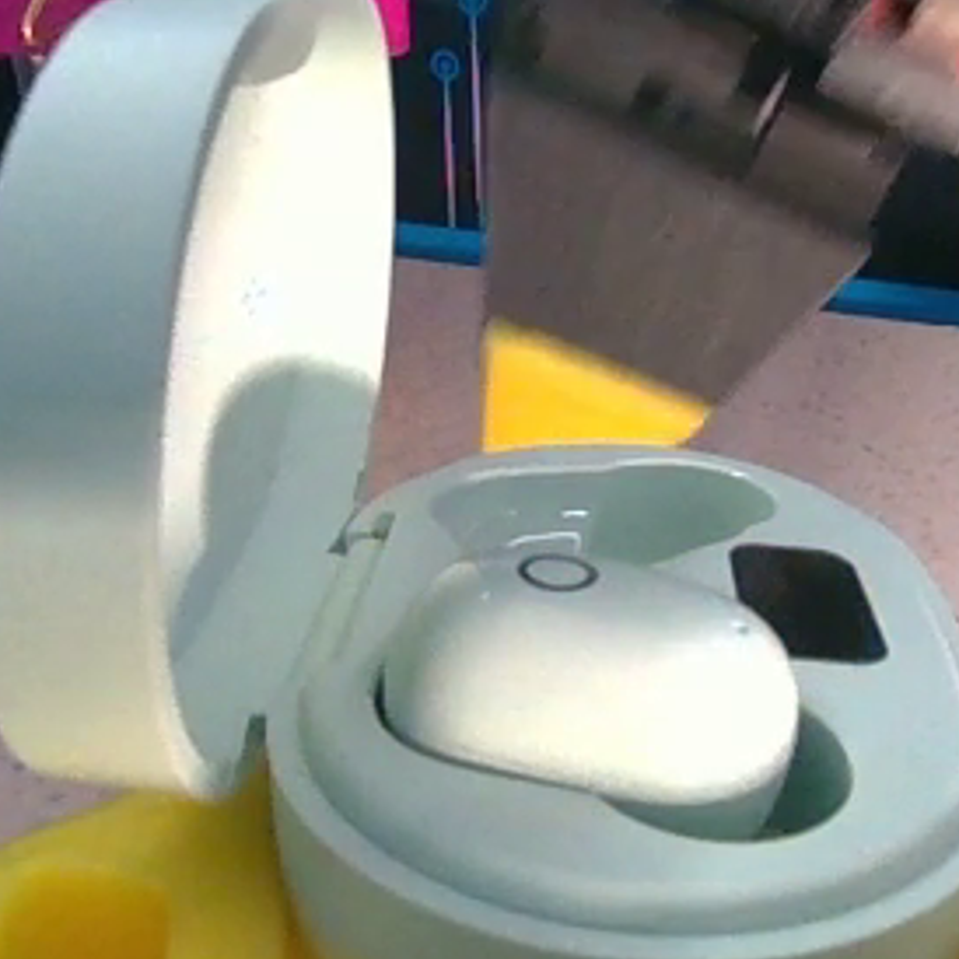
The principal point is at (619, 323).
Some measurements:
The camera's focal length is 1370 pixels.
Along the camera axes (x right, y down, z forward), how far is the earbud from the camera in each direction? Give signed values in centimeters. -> 0.0, 1.7, 6.4
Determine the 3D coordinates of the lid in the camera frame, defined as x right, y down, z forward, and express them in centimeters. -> -1.8, 0.1, 5.1
